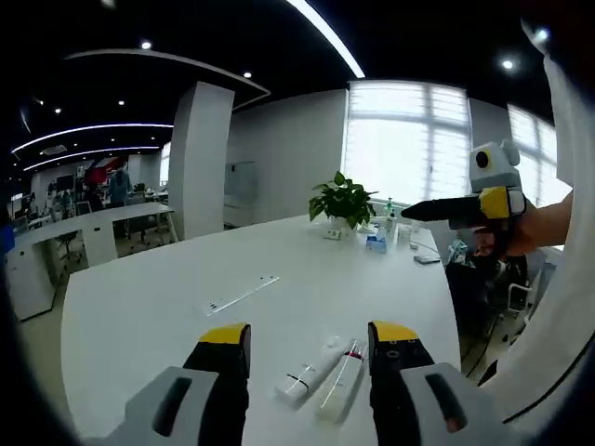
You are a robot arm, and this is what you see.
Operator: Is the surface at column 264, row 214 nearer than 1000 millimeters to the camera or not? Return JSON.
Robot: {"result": false}
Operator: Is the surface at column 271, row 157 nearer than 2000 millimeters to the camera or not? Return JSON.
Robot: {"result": false}
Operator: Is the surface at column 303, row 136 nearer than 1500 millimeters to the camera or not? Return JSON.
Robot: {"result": false}
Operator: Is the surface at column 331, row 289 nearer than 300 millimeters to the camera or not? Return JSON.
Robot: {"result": false}
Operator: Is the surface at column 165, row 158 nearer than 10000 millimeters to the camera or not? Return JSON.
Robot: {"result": true}
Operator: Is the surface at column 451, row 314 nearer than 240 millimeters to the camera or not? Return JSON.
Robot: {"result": false}
